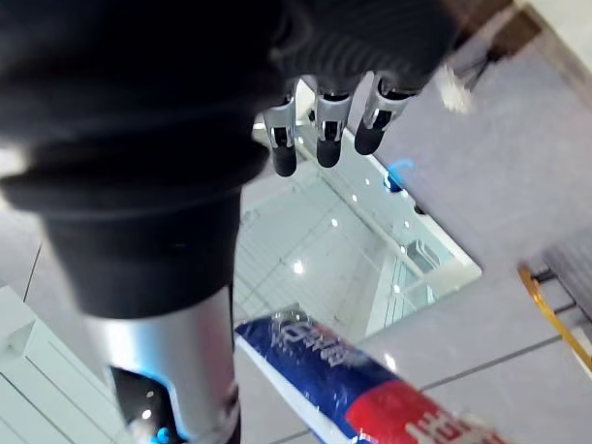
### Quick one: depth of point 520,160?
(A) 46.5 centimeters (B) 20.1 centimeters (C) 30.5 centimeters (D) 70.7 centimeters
A

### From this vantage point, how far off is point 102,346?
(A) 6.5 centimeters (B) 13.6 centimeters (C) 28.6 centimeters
A

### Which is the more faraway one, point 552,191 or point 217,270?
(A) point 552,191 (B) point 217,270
A

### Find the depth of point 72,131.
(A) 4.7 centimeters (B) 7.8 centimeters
A

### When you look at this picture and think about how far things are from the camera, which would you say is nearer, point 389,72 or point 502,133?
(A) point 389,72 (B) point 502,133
A

